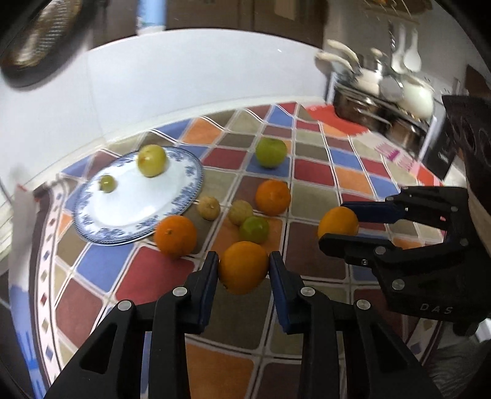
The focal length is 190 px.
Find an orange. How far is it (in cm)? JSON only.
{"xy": [242, 268], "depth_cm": 10.9}
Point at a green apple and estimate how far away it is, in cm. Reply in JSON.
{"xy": [272, 151], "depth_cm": 26.6}
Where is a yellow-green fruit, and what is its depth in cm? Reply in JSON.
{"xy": [152, 158], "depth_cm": 24.4}
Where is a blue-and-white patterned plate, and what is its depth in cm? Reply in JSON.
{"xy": [125, 215], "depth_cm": 21.1}
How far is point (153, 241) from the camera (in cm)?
18.9
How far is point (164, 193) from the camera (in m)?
0.241
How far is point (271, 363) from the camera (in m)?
0.109
